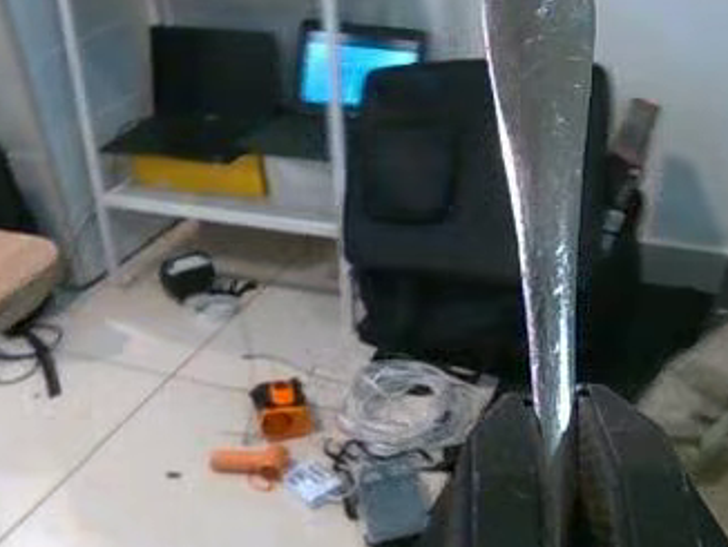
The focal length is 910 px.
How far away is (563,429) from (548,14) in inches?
2.31

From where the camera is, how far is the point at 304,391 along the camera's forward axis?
4.955ft

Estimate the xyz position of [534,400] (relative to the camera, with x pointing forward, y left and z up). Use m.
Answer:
(0.098, -0.019, -0.014)

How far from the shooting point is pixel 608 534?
0.250 ft

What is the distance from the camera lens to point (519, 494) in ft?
0.264

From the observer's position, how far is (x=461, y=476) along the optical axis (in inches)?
3.35

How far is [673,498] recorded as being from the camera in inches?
3.10

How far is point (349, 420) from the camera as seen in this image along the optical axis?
1407mm

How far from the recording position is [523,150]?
113 millimetres

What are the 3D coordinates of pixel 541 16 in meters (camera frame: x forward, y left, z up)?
(0.121, -0.024, 0.035)

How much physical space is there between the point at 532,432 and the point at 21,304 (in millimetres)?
413

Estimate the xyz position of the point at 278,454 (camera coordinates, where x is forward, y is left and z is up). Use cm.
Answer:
(137.0, 12.7, -27.1)

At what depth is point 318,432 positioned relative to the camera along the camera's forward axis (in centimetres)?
141.8

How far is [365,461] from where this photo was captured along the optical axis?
1.328 m
